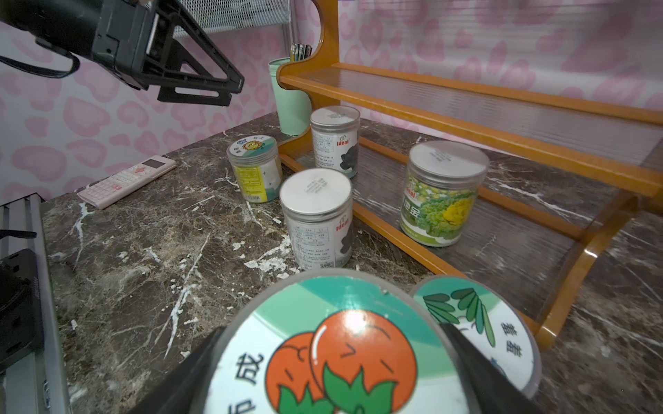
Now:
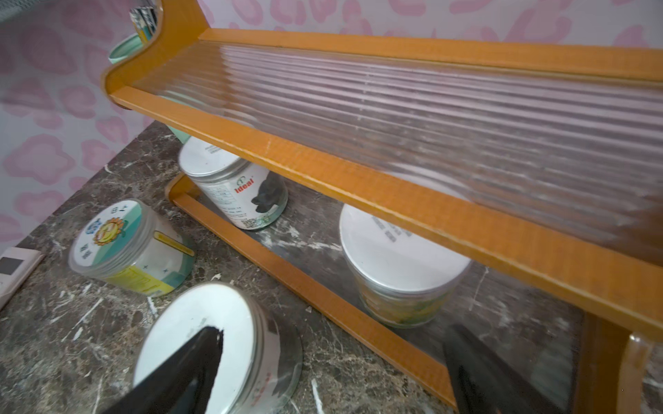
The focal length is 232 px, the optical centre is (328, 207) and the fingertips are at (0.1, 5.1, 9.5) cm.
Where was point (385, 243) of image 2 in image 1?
[435, 161]
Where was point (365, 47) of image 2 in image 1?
[438, 81]
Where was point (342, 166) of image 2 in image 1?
[424, 112]
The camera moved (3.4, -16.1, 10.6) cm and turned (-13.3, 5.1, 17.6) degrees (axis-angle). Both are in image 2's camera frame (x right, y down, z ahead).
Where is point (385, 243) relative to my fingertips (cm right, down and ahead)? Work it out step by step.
Match in image 1: (435, 161)
Lens distortion: small
Without the rotation = (435, 161) rotated by (13.3, -5.1, -17.6) degrees = (391, 75)
Disparity in y = 75 − 243 = -168 px
Pixels from centre = 75 − 207 = -132 px
Depth = (focal length × move down − pixels from centre × move ahead) ÷ disparity = (232 × (-16.1) − (-132) × 10.6) ÷ (-168) = (-3735.2 − (-1399.2)) ÷ (-168) = -2336 ÷ (-168) = 13.9 cm
Right of the camera ≈ 3.4 cm
Down from the camera ≈ 2.0 cm
From the fingertips = (right, down, depth) − fingertips = (3.4, 2.0, 13.9) − (0.1, 5.1, 9.5) = (3.3, -3.1, 4.4) cm
If I closed now, would that point be between the fingertips? no
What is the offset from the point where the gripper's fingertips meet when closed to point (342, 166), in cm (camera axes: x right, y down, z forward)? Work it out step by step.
Match in image 1: (424, 112)
Lens distortion: small
Without the rotation = (424, 112) rotated by (13.3, -5.1, -17.6) degrees = (368, 20)
Disparity in y = 20 − 166 = -146 px
Pixels from centre = 20 − 207 = -187 px
Depth = (focal length × move down − pixels from centre × move ahead) ÷ disparity = (232 × (-16.1) − (-187) × 10.6) ÷ (-146) = (-3735.2 − (-1982.2)) ÷ (-146) = -1753 ÷ (-146) = 12.0 cm
Right of the camera = (x − centre x) × depth ÷ focal length = (342 − 328) × 12.0 ÷ 232 = 0.7 cm
Down from the camera = (y − centre y) × depth ÷ focal length = (166 − 207) × 12.0 ÷ 232 = -2.1 cm
From the fingertips = (right, down, depth) − fingertips = (0.7, -2.1, 12.0) − (0.1, 5.1, 9.5) = (0.6, -7.2, 2.5) cm
If I closed now, would that point be between the fingertips? no
